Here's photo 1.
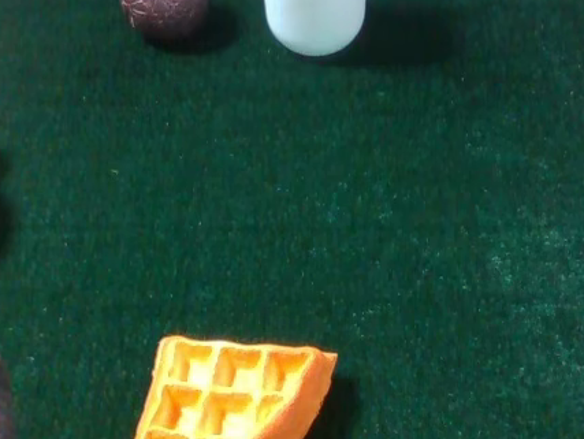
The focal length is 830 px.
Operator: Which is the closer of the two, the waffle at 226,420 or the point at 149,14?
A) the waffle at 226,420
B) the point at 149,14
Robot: A
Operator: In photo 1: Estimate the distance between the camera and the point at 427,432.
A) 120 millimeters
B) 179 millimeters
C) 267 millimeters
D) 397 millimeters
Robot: D
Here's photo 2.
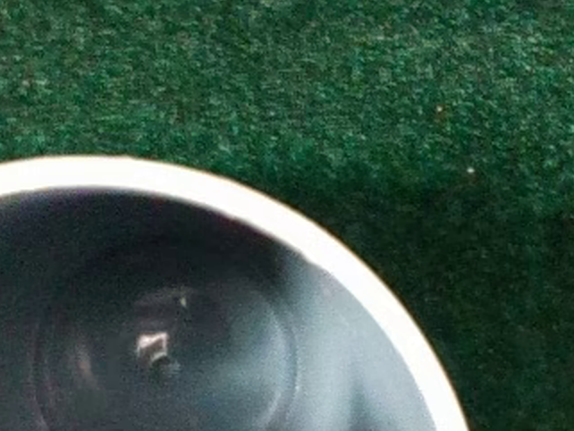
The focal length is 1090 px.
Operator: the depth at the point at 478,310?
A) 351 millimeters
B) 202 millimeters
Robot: B
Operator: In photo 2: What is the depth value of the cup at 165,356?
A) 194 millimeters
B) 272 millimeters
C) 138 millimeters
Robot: A
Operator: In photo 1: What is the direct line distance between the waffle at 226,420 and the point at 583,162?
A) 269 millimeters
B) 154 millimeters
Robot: A
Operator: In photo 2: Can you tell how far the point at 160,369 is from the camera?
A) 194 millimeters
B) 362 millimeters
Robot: A
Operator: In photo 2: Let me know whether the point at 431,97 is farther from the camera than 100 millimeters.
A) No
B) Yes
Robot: B
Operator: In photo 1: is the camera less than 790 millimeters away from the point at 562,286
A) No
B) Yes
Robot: B
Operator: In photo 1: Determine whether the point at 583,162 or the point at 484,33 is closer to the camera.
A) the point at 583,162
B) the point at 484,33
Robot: A
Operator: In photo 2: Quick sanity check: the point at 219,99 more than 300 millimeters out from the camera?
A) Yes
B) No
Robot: B
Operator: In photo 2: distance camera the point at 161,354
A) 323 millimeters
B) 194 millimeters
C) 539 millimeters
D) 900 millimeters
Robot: B
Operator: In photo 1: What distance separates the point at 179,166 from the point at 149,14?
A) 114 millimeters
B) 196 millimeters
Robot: A
